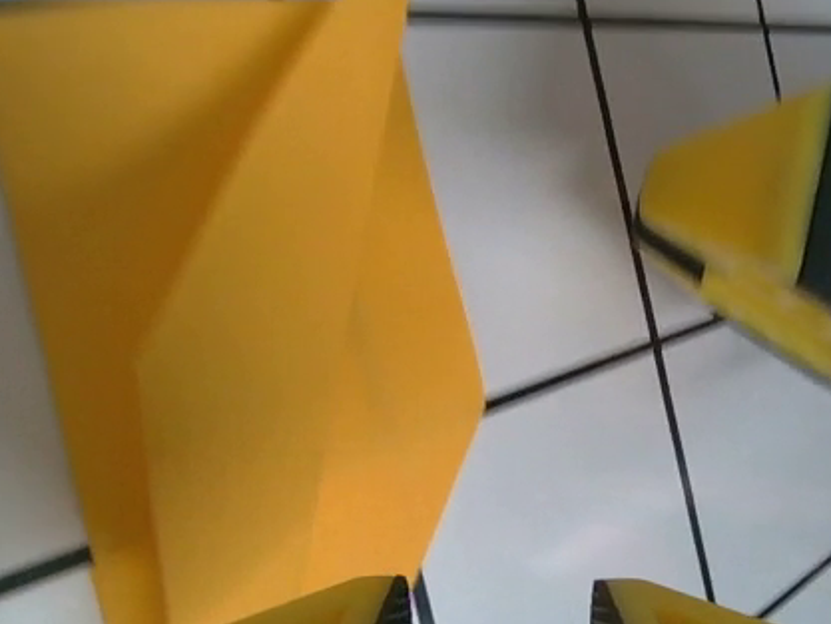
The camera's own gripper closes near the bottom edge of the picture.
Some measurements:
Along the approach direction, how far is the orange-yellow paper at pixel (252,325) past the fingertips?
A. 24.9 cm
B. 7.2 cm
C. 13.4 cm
B
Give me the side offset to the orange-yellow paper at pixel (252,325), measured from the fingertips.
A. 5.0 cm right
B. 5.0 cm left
B
